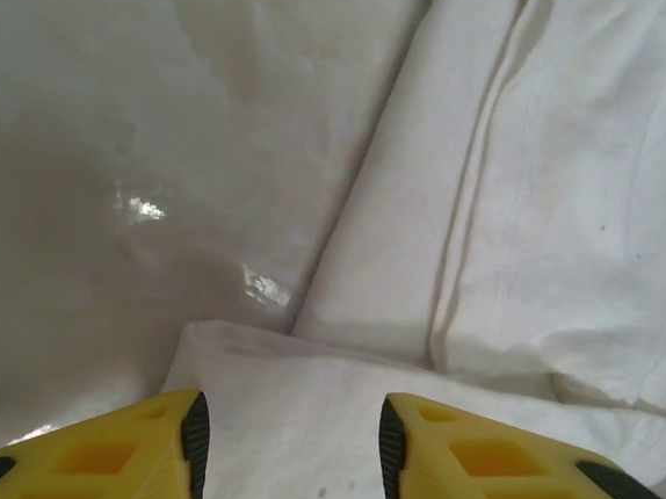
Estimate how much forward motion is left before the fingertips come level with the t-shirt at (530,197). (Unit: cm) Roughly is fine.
About 8 cm.
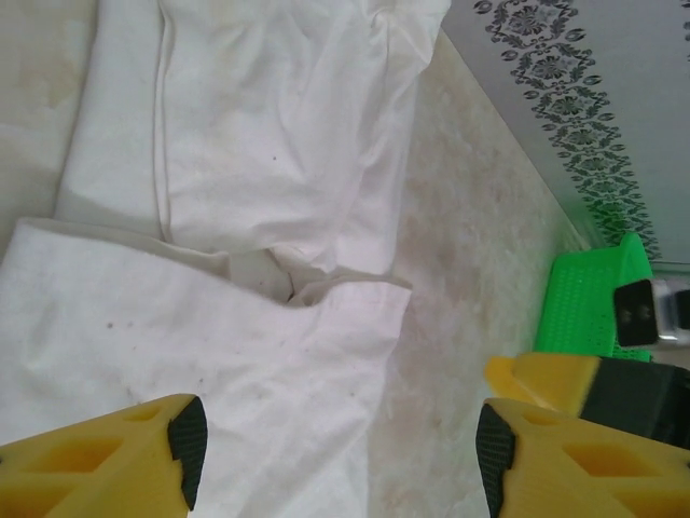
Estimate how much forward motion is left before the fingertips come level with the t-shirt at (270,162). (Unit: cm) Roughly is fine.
About 19 cm.
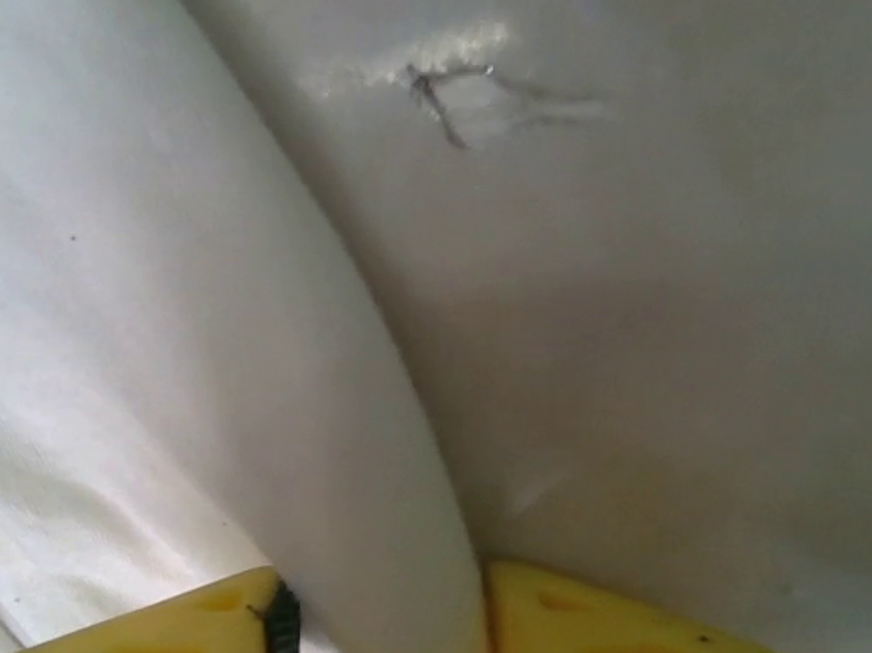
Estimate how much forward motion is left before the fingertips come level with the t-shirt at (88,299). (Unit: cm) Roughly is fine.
About 1 cm.
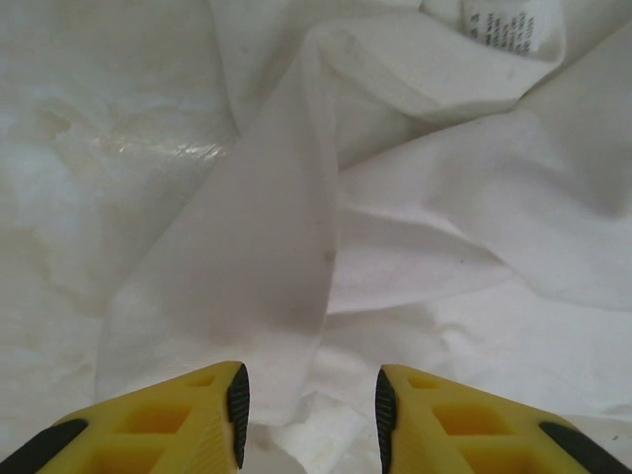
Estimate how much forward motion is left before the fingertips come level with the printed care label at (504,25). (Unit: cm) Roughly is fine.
About 10 cm.
